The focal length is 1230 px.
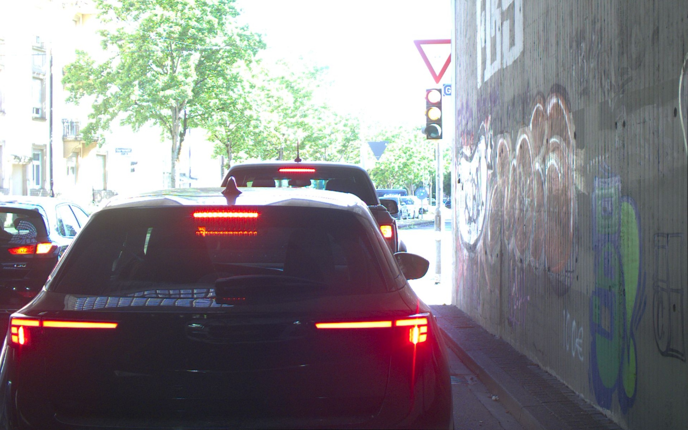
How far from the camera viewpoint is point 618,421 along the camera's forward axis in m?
7.65

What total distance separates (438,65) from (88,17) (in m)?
47.0

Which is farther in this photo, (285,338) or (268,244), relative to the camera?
(268,244)

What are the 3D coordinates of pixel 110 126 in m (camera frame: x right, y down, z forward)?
(-11.02, -3.99, 58.46)

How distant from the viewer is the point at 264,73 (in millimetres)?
67103

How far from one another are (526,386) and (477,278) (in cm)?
490

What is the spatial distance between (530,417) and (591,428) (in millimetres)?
677

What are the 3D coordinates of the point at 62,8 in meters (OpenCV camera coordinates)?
(-13.77, -9.93, 60.59)

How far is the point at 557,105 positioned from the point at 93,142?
56.4 meters

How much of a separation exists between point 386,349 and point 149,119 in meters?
58.5

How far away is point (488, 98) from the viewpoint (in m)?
13.6

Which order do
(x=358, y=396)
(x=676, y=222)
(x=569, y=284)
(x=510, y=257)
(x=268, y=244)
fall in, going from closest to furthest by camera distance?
(x=358, y=396) < (x=268, y=244) < (x=676, y=222) < (x=569, y=284) < (x=510, y=257)

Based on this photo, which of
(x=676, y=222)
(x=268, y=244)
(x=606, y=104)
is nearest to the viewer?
(x=268, y=244)

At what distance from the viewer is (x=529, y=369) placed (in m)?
10.1

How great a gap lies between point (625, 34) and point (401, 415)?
3.82 metres

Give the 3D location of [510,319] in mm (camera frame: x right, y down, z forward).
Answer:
(1643, 1050, 11958)

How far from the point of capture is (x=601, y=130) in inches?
318

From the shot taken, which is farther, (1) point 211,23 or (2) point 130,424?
(1) point 211,23

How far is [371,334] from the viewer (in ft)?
14.5

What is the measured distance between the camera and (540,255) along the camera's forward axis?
10.3m

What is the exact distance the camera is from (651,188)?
690cm

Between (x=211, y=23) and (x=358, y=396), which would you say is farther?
(x=211, y=23)

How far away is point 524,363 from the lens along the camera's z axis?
34.3 feet
